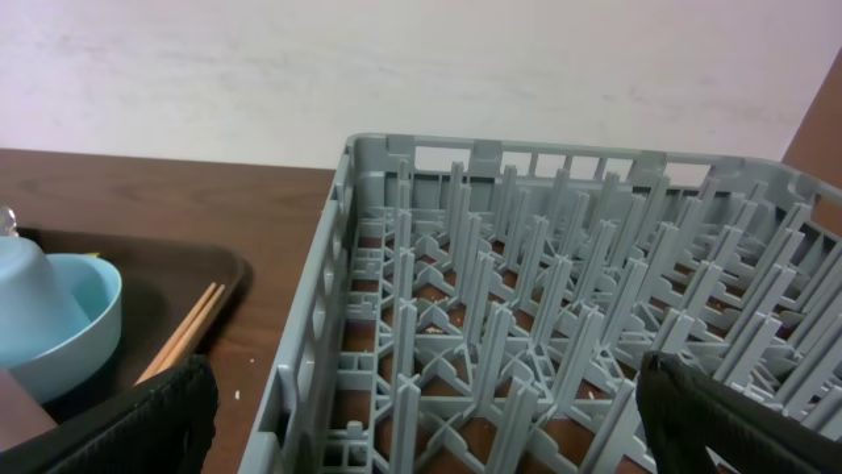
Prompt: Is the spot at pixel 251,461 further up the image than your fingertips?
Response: no

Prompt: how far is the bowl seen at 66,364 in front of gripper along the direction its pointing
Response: about 12.6 cm

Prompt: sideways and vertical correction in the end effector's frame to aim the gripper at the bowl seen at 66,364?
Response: 21.2 cm left, then 10.5 cm down

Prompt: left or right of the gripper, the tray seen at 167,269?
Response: left

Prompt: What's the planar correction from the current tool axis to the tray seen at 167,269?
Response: 22.8 cm left, then 11.6 cm down

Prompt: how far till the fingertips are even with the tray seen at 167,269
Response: about 26.3 cm

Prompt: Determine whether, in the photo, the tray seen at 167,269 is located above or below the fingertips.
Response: above

